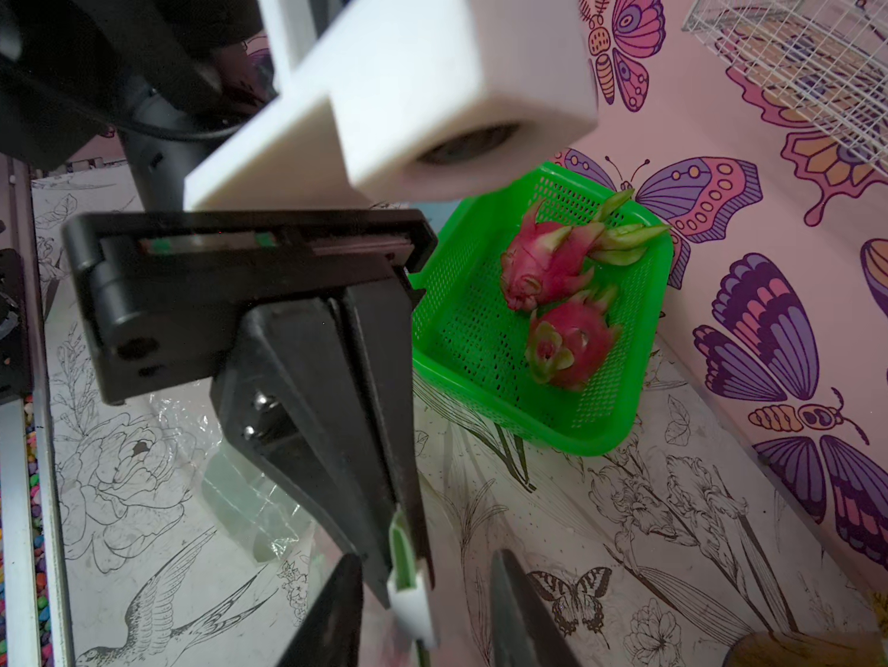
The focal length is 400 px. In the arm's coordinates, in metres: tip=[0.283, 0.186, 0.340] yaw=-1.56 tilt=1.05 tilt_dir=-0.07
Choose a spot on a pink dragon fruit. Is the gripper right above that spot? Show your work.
Pink dragon fruit: at (572, 338)
Going straight down, the gripper lands at: (428, 576)
Error right in the image ≈ 0.189 m
Error up in the image ≈ 0.236 m
Image right, in the arm's axes = (cos(yaw), sin(yaw)) = (cos(-1.56), sin(-1.56)) = (0.011, -1.000)
Image up, in the arm's axes = (-sin(yaw), cos(yaw)) = (1.000, 0.011)
Move = error right × image right + error up × image up = 0.189 × (0.011, -1.000) + 0.236 × (1.000, 0.011) = (0.238, -0.186) m
Goal = tip + move = (0.283, 0.186) + (0.238, -0.186) = (0.521, 0.000) m
Length of the move = √(0.238² + (-0.186)²) = 0.302 m
Lined up (within 0.02 m)? 0.302 ≥ 0.02, so no
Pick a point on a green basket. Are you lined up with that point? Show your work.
Green basket: at (469, 334)
Going straight down, the gripper lands at: (428, 576)
Error right in the image ≈ 0.100 m
Error up in the image ≈ 0.296 m
Image right, in the arm's axes = (cos(yaw), sin(yaw)) = (cos(-1.56), sin(-1.56)) = (0.011, -1.000)
Image up, in the arm's axes = (-sin(yaw), cos(yaw)) = (1.000, 0.011)
Move = error right × image right + error up × image up = 0.100 × (0.011, -1.000) + 0.296 × (1.000, 0.011) = (0.297, -0.097) m
Goal = tip + move = (0.283, 0.186) + (0.297, -0.097) = (0.580, 0.089) m
Length of the move = √(0.297² + (-0.097)²) = 0.312 m
Lined up (within 0.02 m)? 0.312 ≥ 0.02, so no
